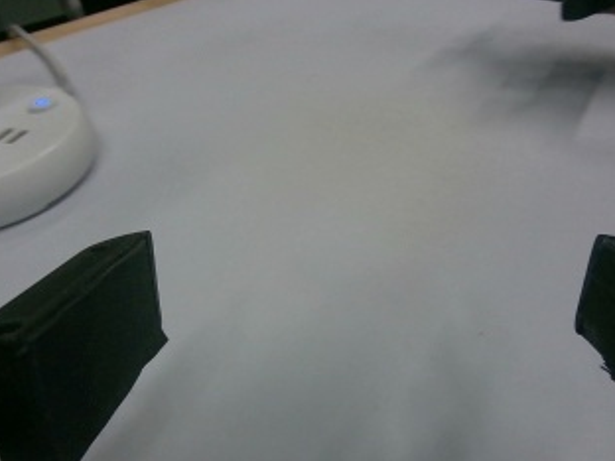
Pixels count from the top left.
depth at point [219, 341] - 17.0 cm.
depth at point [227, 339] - 17.1 cm.
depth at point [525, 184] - 24.1 cm.
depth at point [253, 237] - 21.3 cm.
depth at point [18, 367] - 5.9 cm.
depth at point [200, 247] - 20.9 cm.
